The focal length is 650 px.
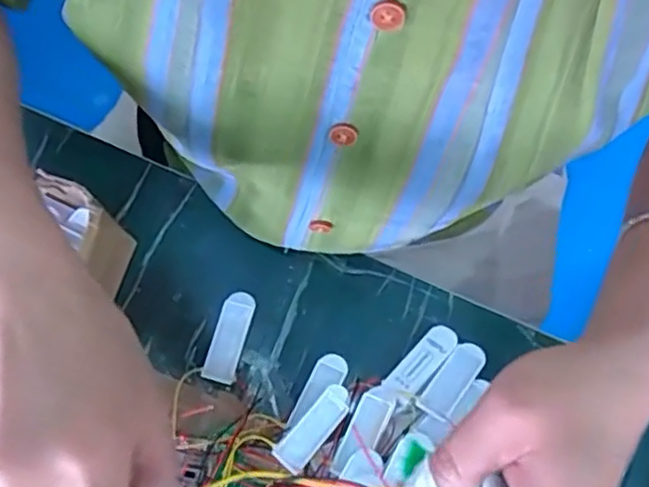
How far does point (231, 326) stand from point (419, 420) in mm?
132

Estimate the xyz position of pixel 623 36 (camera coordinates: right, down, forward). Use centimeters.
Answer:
(11.6, -8.0, 25.3)

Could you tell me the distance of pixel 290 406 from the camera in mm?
411

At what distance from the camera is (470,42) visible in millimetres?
249

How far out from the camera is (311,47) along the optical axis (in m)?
0.26

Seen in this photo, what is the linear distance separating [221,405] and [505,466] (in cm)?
22.2

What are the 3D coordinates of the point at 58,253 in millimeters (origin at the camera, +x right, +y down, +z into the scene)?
(-103, 4, 253)

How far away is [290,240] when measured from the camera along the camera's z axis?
390 millimetres

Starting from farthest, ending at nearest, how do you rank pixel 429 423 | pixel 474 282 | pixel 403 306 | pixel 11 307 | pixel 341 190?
pixel 474 282 → pixel 403 306 → pixel 429 423 → pixel 341 190 → pixel 11 307

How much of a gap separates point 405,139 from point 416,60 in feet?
0.14

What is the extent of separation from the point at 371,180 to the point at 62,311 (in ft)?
0.50

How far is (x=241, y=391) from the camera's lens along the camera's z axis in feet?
1.36

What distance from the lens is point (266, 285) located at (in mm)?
430

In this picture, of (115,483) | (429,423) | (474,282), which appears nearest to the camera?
(115,483)

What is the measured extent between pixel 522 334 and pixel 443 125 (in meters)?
0.20

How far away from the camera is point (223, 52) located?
26.0 centimetres

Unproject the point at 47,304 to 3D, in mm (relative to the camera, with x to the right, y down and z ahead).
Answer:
(-100, 22, 235)

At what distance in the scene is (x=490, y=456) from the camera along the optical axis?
23.1 cm

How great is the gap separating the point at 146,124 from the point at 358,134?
0.877 ft

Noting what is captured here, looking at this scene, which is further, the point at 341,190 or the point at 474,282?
the point at 474,282

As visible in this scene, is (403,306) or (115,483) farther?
(403,306)

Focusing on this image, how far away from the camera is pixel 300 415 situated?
39.8 centimetres

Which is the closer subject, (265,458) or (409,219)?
(409,219)
